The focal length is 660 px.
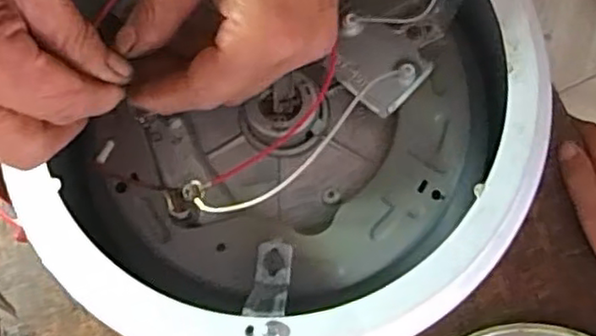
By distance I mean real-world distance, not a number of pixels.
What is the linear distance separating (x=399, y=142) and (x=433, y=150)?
18 millimetres

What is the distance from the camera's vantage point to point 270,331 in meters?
0.279

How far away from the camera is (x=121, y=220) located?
347 mm

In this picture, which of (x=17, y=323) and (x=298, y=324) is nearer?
(x=298, y=324)

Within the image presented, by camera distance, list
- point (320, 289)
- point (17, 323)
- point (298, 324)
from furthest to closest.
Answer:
point (17, 323)
point (320, 289)
point (298, 324)

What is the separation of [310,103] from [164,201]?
90 millimetres

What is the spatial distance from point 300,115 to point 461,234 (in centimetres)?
10.9

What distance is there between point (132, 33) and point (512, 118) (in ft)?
0.563

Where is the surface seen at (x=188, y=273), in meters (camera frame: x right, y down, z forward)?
(-0.054, 0.052, 0.342)

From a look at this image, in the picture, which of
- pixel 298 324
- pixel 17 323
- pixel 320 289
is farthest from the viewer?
pixel 17 323

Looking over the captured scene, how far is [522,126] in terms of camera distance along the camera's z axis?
28.7 centimetres

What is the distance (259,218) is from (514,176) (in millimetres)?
129

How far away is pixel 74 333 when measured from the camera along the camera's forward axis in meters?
0.475

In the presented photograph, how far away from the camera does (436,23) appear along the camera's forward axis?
0.346m

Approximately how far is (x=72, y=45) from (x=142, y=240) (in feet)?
0.371

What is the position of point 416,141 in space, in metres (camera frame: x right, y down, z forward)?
(0.062, -0.014, 0.344)

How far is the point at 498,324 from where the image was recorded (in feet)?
1.492

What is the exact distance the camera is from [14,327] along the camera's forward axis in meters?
0.479

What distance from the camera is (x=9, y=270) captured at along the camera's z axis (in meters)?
0.485

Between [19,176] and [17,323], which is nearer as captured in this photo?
[19,176]

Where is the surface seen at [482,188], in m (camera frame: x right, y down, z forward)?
(0.079, 0.008, 0.283)

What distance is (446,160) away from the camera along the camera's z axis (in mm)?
343
